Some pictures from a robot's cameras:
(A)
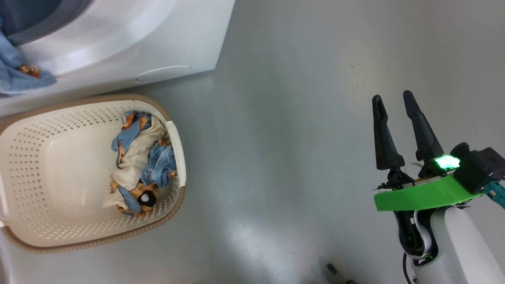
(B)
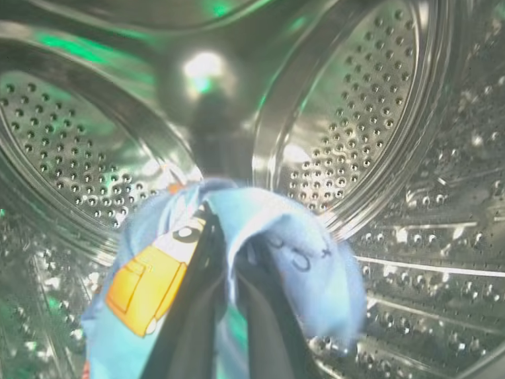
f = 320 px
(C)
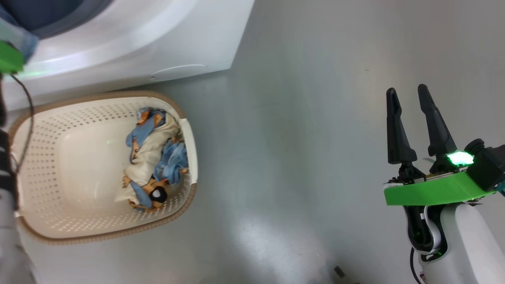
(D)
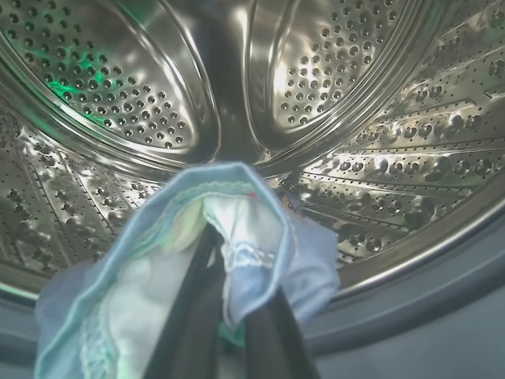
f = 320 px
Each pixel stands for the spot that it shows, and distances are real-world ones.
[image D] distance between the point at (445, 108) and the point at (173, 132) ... 30.3 cm
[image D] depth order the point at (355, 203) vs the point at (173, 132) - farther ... the point at (173, 132)
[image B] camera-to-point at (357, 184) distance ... 38.0 cm
